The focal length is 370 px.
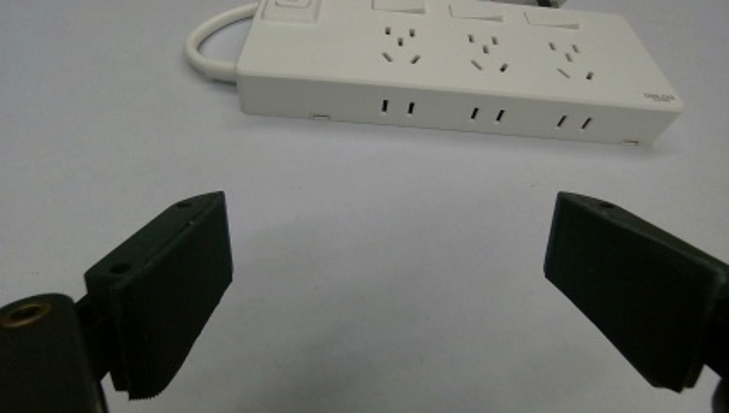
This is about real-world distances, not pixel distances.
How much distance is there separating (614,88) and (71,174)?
0.25 metres

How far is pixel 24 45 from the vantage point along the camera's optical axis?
20.1 centimetres

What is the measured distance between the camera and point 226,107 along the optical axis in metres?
0.19

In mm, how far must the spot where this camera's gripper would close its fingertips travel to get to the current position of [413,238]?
44

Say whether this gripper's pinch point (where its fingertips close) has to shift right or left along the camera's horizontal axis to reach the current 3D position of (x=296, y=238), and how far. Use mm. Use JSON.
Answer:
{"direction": "left", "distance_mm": 37}

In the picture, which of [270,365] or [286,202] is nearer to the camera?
[270,365]

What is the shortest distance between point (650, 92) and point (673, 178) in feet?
0.14

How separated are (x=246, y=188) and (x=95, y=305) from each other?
0.336ft

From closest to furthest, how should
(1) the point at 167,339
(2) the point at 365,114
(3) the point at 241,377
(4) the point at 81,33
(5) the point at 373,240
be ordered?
(1) the point at 167,339 < (3) the point at 241,377 < (5) the point at 373,240 < (2) the point at 365,114 < (4) the point at 81,33

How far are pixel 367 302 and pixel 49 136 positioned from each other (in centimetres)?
16.2

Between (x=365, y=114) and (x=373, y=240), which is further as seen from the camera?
(x=365, y=114)

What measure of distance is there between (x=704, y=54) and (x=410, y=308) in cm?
27.5

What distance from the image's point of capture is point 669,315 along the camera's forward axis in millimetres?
68

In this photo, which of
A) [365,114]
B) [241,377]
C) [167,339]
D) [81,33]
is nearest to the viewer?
[167,339]

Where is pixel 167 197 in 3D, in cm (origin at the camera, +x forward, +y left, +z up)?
(15.5, 8.2, 0.4)

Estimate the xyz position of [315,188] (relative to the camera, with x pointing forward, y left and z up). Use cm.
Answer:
(16.3, 2.1, 0.8)

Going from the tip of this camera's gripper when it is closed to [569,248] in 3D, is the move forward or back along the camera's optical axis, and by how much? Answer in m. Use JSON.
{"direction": "back", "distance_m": 0.020}

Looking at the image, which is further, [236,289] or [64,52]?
[64,52]

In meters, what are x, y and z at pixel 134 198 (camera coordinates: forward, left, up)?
(0.153, 0.095, 0.003)

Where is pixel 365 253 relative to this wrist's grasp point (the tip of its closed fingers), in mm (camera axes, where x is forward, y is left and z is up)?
(36, 10, -17)

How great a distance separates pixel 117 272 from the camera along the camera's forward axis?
0.06 m

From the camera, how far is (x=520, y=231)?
0.16 m

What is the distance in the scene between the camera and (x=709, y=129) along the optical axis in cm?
20.5

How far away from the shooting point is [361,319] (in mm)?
132

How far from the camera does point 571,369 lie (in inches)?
5.04

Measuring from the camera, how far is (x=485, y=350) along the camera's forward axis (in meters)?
0.13

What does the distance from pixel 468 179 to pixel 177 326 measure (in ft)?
0.45
